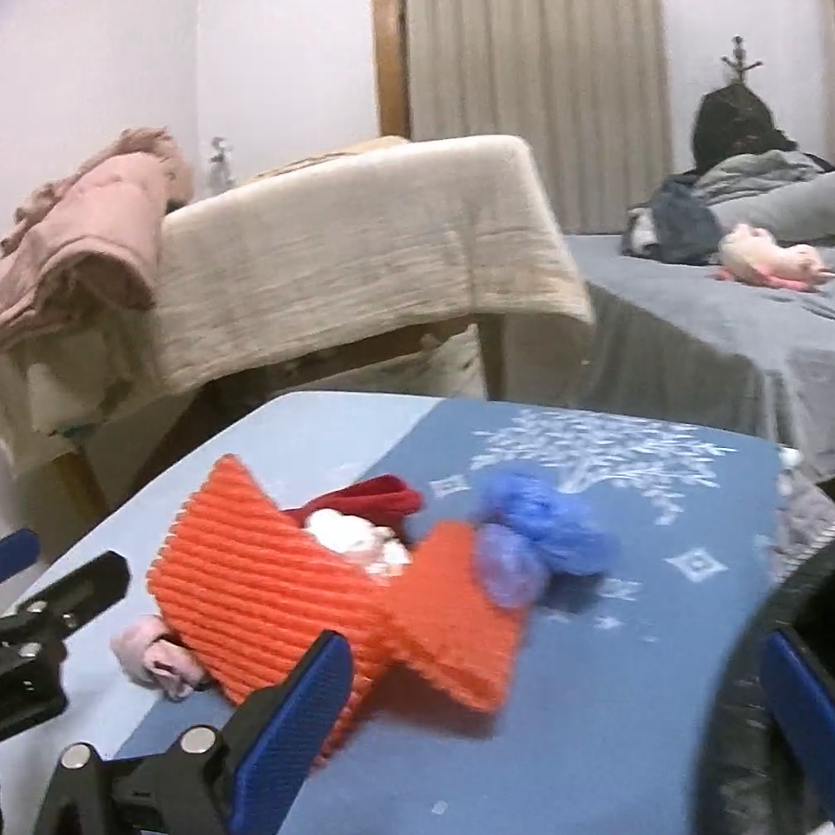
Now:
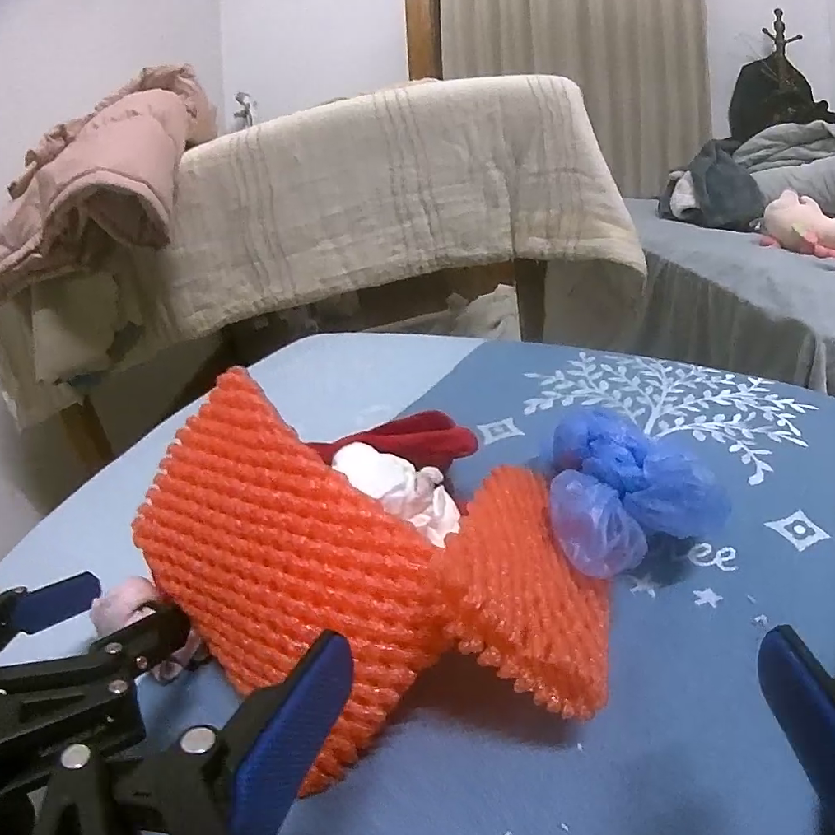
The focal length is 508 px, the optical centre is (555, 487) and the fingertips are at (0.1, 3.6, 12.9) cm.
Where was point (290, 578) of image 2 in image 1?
[276, 611]
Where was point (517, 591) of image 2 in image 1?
[444, 619]
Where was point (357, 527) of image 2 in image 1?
[325, 573]
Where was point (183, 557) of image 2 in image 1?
[189, 600]
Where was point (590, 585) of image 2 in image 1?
[503, 614]
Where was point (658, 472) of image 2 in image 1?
[560, 523]
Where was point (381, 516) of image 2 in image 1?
[344, 565]
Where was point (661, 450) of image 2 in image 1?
[569, 503]
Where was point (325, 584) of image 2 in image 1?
[302, 615]
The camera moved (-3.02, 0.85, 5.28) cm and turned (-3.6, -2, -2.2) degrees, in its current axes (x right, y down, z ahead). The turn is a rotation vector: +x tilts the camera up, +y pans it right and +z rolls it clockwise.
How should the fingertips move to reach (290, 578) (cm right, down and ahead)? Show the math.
Match in image 1: (276, 611)
Lens distortion: too large to triangulate
Depth ~ 14.8 cm
Right of the camera ~ -8.7 cm
Down from the camera ~ 3.0 cm
From the fingertips = (right, down, depth) - fingertips = (-8.7, 3.0, 14.8) - (0.1, 3.6, 12.9) = (-8.8, -0.6, 1.9) cm
Would closing now pinch that exact spot? no
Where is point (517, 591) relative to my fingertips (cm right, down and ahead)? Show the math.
Match in image 1: (444, 619)
Lens distortion: too large to triangulate
Depth ~ 14.7 cm
Right of the camera = (x - centre x) * depth / focal length = (517 - 555) * 14.7 / 508 = -1.1 cm
Down from the camera = (y - centre y) * depth / focal length = (591 - 487) * 14.7 / 508 = 3.0 cm
From the fingertips = (right, down, depth) - fingertips = (-1.1, 3.0, 14.7) - (0.1, 3.6, 12.9) = (-1.2, -0.6, 1.8) cm
Would closing now pinch that exact spot? no
